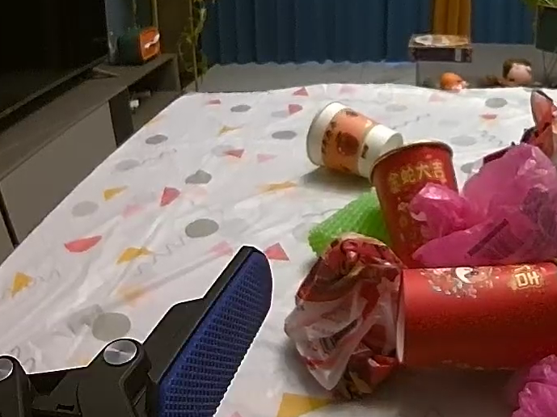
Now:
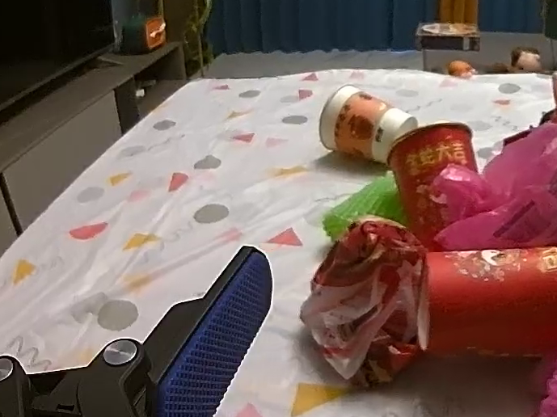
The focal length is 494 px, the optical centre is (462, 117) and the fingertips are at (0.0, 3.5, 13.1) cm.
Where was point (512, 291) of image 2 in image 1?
[484, 308]
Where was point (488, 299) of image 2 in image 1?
[462, 315]
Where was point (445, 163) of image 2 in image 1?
[424, 182]
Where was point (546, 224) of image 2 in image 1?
[519, 243]
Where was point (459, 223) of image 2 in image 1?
[437, 241]
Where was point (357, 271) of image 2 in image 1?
[337, 287]
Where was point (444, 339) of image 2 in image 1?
[420, 353]
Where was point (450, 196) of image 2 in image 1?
[429, 214]
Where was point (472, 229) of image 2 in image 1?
[448, 246]
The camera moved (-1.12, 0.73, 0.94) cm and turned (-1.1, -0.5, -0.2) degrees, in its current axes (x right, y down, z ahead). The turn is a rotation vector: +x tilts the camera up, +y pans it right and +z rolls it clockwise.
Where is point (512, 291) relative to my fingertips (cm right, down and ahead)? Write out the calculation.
Match in image 1: (484, 308)
Lens distortion: small
Corrected for the turn = (484, 308) rotated by (1.1, 0.5, 0.2) degrees = (488, 297)
Disparity in x = 488 - 512 = -24 px
Pixels from centre = 488 - 462 = 26 px
Depth = (focal length * move right - pixels from centre * move ahead) / disparity = (494 * (-1.12) - 26 * 0.94) / (-24) = (-553.28 - 24.44) / (-24) = -577.72 / (-24) = 24.1 cm
Right of the camera: about 2.5 cm
Down from the camera: about 8.9 cm
From the fingertips = (right, down, depth) - fingertips = (2.5, 8.9, 24.1) - (0.0, 3.5, 13.1) = (2.5, 5.4, 11.0) cm
Between the fingers? no
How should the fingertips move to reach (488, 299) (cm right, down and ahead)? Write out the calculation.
Match in image 1: (462, 315)
Lens distortion: too large to triangulate
Estimated depth: about 23.3 cm
Right of the camera: about 1.3 cm
Down from the camera: about 9.0 cm
From the fingertips = (right, down, depth) - fingertips = (1.3, 9.0, 23.3) - (0.0, 3.5, 13.1) = (1.3, 5.5, 10.2) cm
Between the fingers? no
